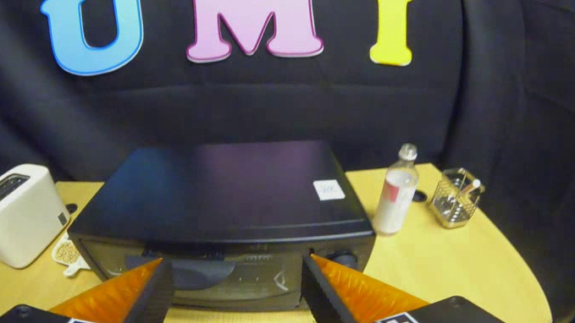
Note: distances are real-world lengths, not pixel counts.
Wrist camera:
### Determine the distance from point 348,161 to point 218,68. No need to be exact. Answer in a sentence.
Point 218,68 lies at a distance from point 348,161 of about 53 centimetres.

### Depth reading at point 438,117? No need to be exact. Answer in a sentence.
The z-distance from the camera to point 438,117 is 91 centimetres.

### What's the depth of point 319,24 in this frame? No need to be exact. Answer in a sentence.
The estimated depth of point 319,24 from the camera is 68 centimetres.

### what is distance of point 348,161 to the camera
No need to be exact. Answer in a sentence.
From the viewpoint of this photo, point 348,161 is 91 centimetres away.

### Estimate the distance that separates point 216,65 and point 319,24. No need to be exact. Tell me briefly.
Straight-line distance, point 216,65 to point 319,24: 32 centimetres.

